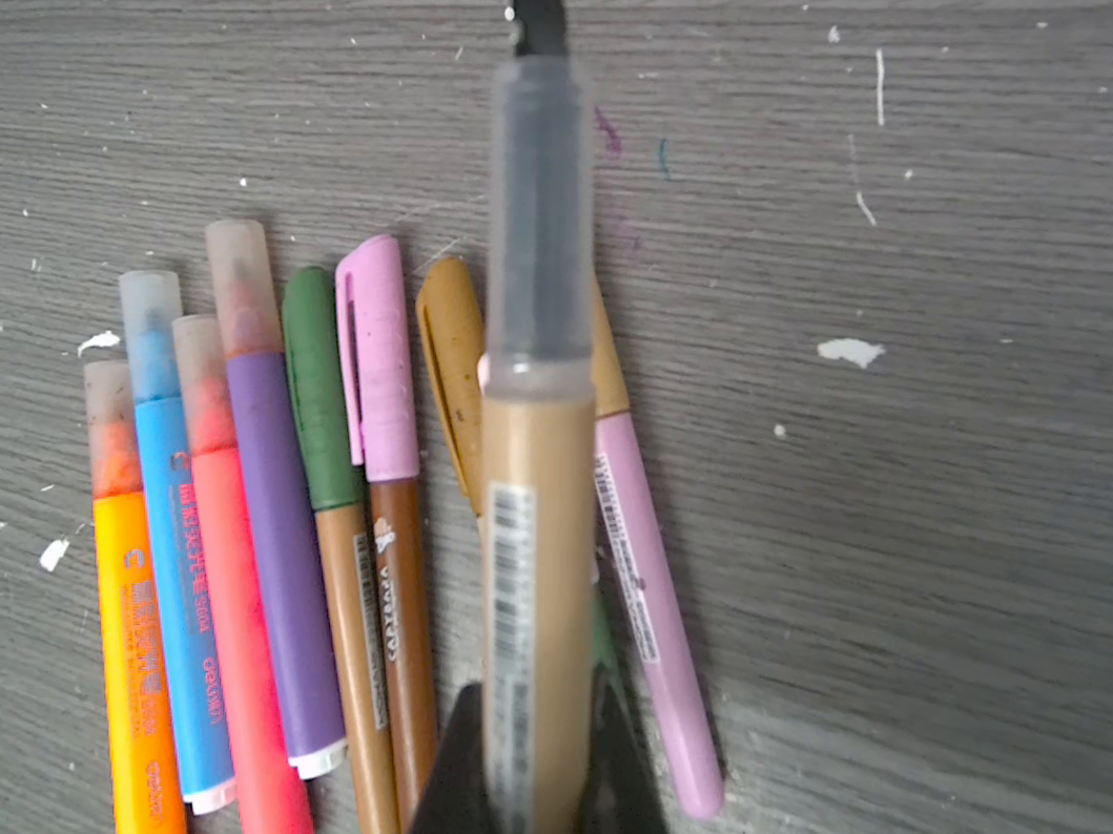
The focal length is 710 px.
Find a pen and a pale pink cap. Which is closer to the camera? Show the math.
Pen: at (147, 288), depth: about 20.1 cm
Pale pink cap: at (371, 300), depth: about 17.9 cm
Compare the depths: 17.9 < 20.1
Answer: pale pink cap
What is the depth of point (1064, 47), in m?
0.151
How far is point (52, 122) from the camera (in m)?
0.232
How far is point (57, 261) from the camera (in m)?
0.225
